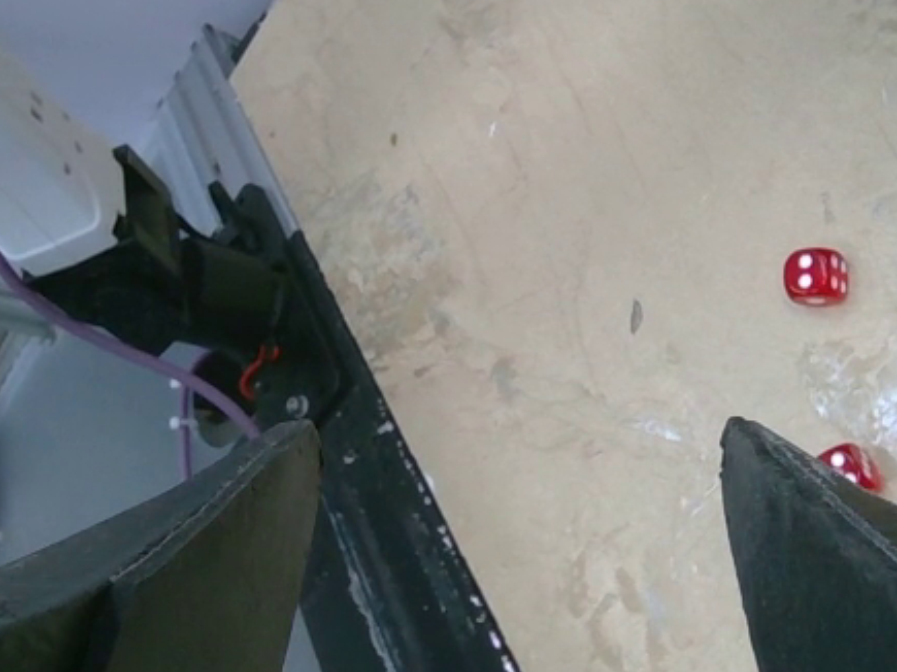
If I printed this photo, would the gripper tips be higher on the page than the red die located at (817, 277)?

no

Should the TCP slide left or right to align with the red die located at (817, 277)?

right

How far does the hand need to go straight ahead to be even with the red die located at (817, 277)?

around 14.6 centimetres

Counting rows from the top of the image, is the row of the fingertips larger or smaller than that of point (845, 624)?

smaller

